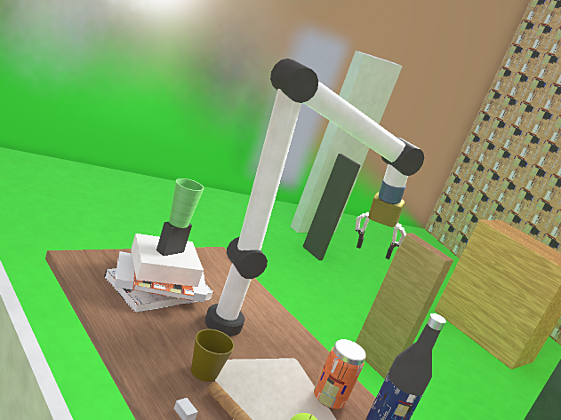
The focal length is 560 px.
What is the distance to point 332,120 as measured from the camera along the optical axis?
118.4 cm

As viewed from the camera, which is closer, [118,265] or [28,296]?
[118,265]

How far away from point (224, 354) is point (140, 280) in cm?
30.8

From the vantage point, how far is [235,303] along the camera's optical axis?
1.285 m

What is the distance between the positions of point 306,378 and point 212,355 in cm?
26.2

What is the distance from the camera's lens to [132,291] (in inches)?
51.19

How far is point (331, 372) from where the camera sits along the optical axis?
1157mm

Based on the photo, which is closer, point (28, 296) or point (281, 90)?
point (281, 90)

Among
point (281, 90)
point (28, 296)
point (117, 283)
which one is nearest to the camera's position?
point (281, 90)

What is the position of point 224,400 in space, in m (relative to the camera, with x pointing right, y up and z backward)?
(-0.107, -0.362, -1.064)

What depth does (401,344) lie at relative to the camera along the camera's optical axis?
9.209 ft

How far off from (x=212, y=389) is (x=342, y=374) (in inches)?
10.52

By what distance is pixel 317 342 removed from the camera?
1.407 metres

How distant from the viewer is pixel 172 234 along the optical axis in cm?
131.2

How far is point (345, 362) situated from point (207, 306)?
15.97 inches

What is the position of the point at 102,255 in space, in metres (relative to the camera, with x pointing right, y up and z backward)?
(-0.461, -0.117, -1.449)

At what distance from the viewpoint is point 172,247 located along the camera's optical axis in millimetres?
1334

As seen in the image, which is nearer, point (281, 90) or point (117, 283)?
point (281, 90)

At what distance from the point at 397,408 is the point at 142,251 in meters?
0.662

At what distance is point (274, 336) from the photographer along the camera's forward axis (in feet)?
4.473

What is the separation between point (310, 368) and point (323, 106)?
59.6 centimetres

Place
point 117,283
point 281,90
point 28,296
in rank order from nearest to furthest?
point 281,90
point 117,283
point 28,296

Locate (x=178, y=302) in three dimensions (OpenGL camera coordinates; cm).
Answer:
(-24.7, -22.3, -135.0)
